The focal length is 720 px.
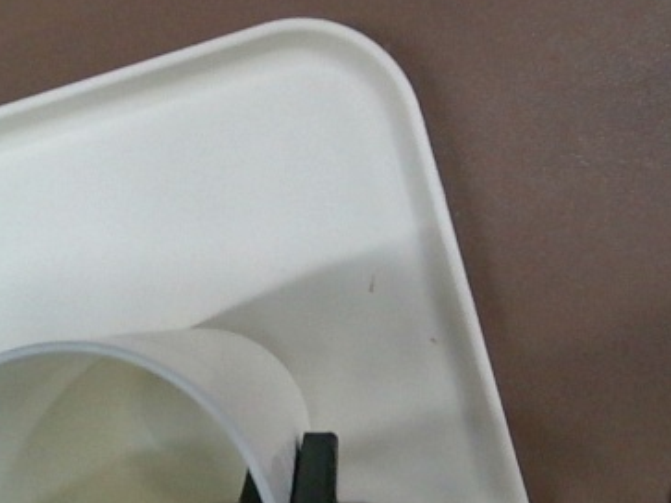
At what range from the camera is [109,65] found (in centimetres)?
20.6

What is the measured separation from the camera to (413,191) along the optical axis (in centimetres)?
19.5

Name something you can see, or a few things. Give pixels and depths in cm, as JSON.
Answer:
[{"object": "thin cup wall", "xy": [82, 450], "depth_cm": 20.0}, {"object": "tray", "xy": [207, 171], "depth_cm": 20.2}]

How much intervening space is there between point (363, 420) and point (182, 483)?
0.056m

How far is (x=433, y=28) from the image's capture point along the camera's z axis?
7.74 inches

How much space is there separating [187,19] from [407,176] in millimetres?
78

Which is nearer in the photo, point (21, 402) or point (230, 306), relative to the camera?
point (21, 402)

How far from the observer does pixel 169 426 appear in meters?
0.208

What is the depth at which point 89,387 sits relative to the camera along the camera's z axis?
0.202 meters

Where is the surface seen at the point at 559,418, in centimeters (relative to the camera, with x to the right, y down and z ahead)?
(6.1, 4.6, 19.8)

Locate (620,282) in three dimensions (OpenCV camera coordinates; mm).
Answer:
(78, 8, 194)

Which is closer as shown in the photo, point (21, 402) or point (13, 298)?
point (21, 402)

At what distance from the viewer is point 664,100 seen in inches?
7.52

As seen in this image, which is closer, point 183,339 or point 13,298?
point 183,339

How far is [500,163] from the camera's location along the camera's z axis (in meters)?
0.196

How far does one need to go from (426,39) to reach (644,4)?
60mm

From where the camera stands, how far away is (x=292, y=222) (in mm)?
200

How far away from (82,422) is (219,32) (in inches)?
4.57
